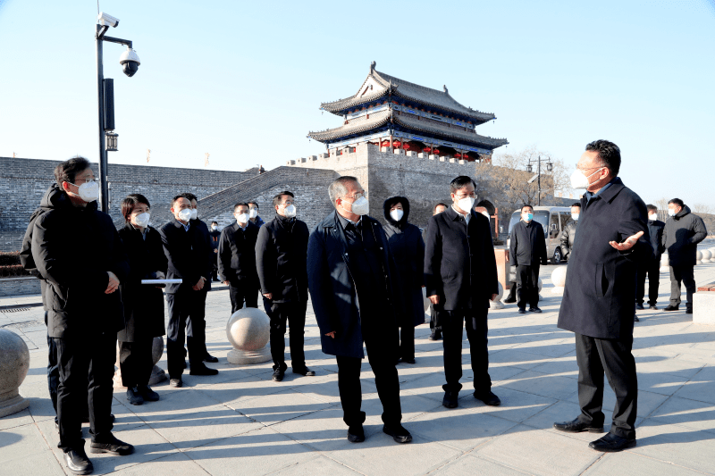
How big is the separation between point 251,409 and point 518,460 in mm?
1947

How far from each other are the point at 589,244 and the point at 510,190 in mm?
35824

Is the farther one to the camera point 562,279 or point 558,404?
point 562,279

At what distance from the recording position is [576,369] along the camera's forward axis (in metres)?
4.33

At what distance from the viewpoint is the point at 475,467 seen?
255 cm

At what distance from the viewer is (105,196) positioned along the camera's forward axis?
6.66 m

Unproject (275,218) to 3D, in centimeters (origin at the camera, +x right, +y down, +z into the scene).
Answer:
(-80, -19, 459)

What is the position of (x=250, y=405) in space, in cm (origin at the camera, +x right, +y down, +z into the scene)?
(-83, 130, 365)

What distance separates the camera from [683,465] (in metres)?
2.50

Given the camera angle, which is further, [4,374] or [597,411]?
[4,374]

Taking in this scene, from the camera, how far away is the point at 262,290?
446 centimetres

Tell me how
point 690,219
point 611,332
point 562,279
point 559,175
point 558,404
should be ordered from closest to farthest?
point 611,332
point 558,404
point 690,219
point 562,279
point 559,175

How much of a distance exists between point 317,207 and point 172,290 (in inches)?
997

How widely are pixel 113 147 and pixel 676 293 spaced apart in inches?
392

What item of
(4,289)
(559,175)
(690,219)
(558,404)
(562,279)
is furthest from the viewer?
(559,175)

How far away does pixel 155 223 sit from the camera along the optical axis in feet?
72.3

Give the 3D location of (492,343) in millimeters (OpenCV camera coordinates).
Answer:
(1594, 1242, 5555)

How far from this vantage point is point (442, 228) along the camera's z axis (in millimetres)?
3684

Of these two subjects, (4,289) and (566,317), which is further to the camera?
(4,289)

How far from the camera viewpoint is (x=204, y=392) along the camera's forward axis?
4012 mm

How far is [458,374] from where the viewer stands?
3.53 m

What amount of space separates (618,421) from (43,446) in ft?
11.7

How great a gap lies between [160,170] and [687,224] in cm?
2349
